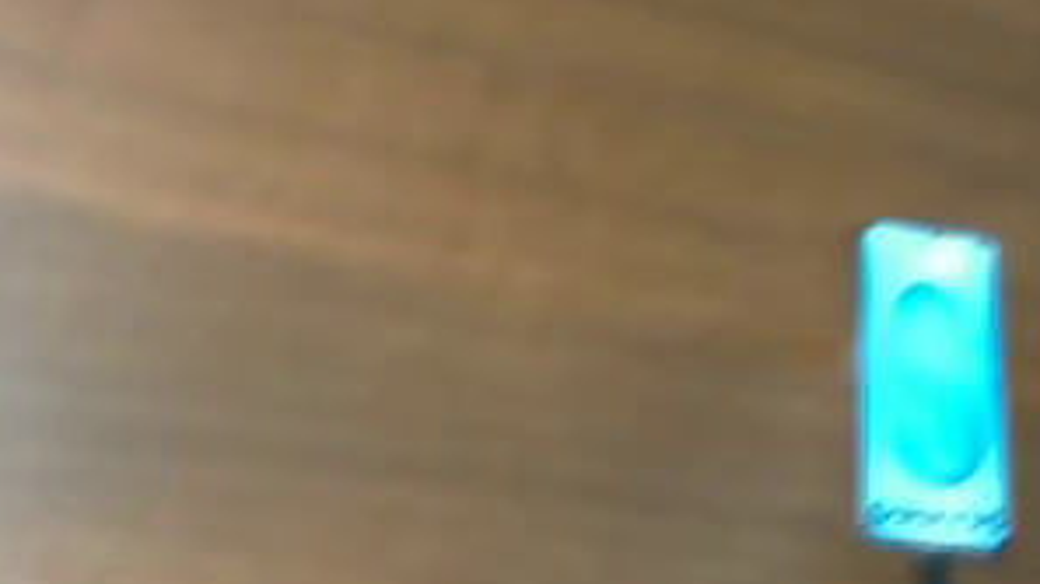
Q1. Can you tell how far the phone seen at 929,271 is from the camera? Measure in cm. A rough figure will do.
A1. 52 centimetres.

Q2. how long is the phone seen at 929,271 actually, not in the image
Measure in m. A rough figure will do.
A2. 0.15 metres.

